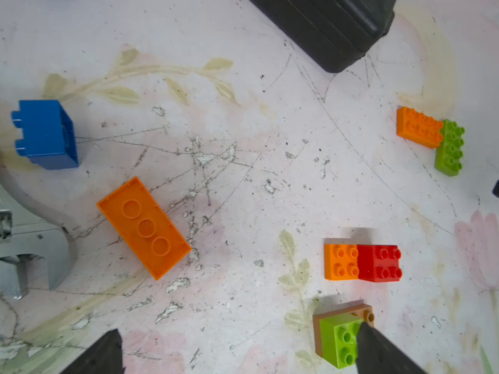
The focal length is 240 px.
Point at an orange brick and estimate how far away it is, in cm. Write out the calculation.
Position in the image: (129, 206)
Endpoints: (116, 190), (175, 264)
Span in pixels = sqrt((175 - 116)^2 + (264 - 190)^2) = 95 px
Actual span: about 6.4 cm
Depth = focal length * actual span / span in pixels = 240 * 6.4 / 95 = 16.2 cm
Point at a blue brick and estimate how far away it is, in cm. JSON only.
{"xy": [47, 144], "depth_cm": 14.0}
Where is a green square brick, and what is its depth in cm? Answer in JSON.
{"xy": [447, 161], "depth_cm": 30.0}
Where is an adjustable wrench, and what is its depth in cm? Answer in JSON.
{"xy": [3, 232], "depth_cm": 14.5}
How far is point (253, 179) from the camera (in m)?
0.219
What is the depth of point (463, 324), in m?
0.297
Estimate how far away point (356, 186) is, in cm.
26.1
